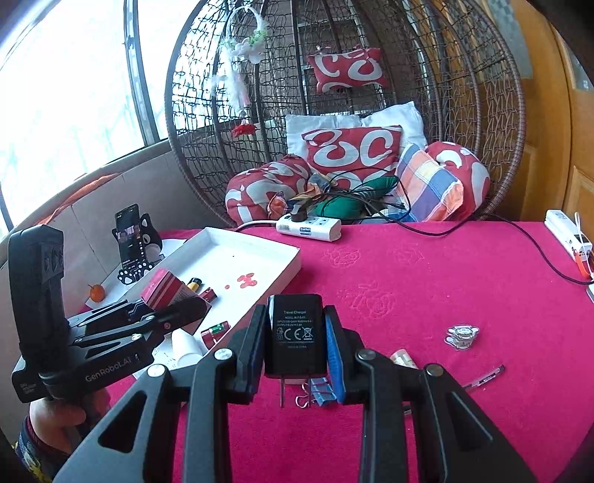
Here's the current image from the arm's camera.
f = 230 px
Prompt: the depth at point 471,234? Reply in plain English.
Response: 34.4cm or so.

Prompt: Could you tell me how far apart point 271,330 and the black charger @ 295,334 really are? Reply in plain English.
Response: roughly 1.2cm

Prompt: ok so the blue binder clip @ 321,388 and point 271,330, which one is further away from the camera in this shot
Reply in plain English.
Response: The blue binder clip @ 321,388 is the more distant one.

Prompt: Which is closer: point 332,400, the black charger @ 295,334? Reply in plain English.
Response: Pretty sure it's the black charger @ 295,334.

